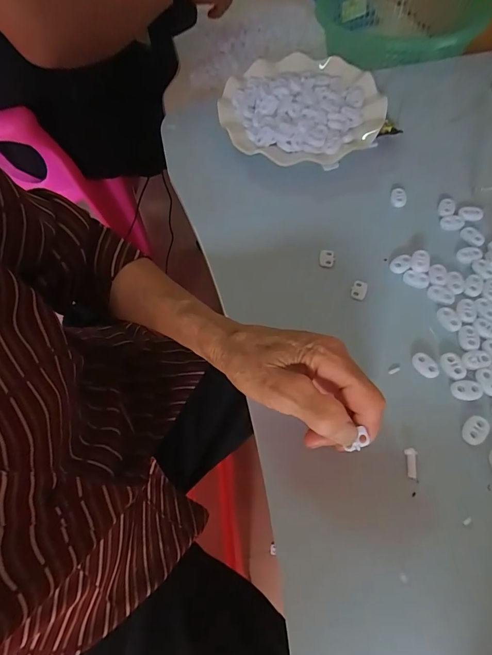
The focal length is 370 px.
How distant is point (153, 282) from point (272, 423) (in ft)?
0.493

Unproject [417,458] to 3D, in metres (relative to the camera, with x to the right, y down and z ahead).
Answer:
(0.120, 0.091, 0.258)

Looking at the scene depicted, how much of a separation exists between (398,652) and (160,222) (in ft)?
4.663

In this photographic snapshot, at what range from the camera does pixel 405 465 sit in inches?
10.05

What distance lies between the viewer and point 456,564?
228mm

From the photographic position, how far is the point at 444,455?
0.258 meters

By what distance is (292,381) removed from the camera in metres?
0.223

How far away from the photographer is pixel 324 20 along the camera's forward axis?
1.806 feet

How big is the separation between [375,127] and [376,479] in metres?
0.348

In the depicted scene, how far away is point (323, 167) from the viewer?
380mm

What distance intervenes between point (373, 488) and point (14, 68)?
96.1 centimetres

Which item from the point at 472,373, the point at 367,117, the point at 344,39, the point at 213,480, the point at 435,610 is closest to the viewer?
the point at 435,610

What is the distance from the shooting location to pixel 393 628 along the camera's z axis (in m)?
0.217

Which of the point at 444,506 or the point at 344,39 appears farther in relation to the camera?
the point at 344,39

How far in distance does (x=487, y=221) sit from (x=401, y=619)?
333 mm

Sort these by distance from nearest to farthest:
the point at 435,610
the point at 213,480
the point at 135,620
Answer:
the point at 435,610
the point at 135,620
the point at 213,480

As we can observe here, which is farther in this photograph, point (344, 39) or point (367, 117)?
point (344, 39)

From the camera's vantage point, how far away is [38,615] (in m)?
0.296

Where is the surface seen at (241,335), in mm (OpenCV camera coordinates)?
(-3, 6, 247)

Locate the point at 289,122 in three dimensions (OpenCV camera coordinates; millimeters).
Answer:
(45, -214, 386)

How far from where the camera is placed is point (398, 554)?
0.764ft

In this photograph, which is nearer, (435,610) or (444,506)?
(435,610)

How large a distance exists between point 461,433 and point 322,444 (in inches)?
4.11
